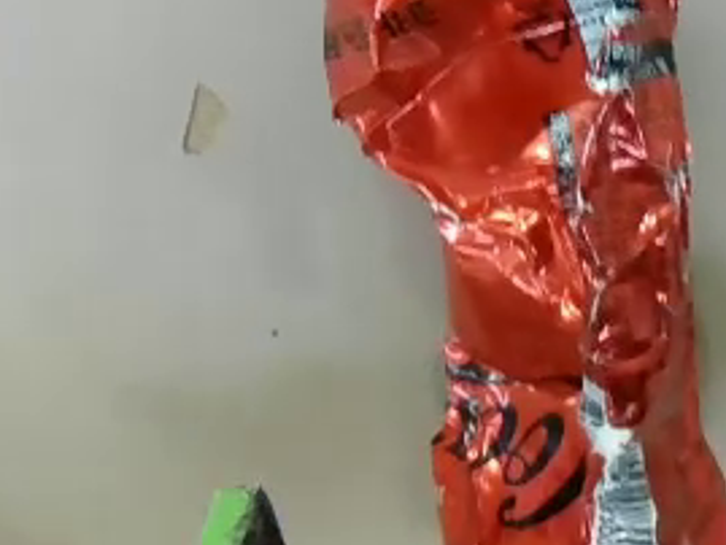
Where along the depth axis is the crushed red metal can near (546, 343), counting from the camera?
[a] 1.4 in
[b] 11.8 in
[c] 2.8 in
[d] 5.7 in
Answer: d
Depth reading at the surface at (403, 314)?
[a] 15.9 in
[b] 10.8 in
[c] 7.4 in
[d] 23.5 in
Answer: c
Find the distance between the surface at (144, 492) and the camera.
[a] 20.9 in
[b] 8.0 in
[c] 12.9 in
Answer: b
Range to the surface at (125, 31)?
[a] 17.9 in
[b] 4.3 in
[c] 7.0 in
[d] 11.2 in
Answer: c
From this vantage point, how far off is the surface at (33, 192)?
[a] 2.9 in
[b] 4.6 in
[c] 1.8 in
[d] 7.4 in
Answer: d
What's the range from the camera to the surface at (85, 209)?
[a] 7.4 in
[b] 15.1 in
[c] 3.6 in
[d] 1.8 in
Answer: a
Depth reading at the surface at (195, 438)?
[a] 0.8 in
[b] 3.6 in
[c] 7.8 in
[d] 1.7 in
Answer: c
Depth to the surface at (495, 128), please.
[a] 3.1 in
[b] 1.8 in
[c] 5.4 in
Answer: c
